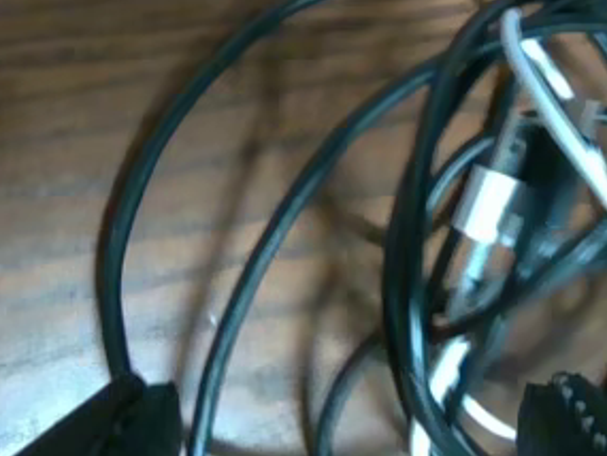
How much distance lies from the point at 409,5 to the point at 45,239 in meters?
0.104

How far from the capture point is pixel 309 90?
16.6 centimetres

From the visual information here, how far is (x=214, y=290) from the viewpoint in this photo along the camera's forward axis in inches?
6.38

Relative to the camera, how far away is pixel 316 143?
0.552 ft

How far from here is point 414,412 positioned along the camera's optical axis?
150 millimetres

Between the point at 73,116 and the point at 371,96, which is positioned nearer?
the point at 73,116

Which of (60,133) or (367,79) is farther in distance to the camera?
(367,79)

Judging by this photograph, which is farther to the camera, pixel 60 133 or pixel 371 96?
pixel 371 96

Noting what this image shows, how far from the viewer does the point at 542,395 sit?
3.44 inches

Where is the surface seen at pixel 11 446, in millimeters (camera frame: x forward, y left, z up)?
(149, 59, -44)

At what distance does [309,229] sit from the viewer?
17.0 cm

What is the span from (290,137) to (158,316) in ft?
0.166

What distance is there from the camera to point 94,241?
0.150 meters

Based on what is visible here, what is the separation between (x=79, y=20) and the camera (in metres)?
0.143

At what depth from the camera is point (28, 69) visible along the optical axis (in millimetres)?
141

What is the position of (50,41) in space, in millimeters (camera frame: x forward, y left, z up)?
(142, 51, 38)

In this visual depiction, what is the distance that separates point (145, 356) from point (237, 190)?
0.137 feet

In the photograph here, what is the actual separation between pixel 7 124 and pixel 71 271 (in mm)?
33

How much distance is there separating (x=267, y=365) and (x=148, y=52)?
0.255ft

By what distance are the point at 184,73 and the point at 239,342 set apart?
0.063 meters

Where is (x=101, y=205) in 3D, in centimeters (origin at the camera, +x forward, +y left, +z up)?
(15.0, 4.2, 0.5)
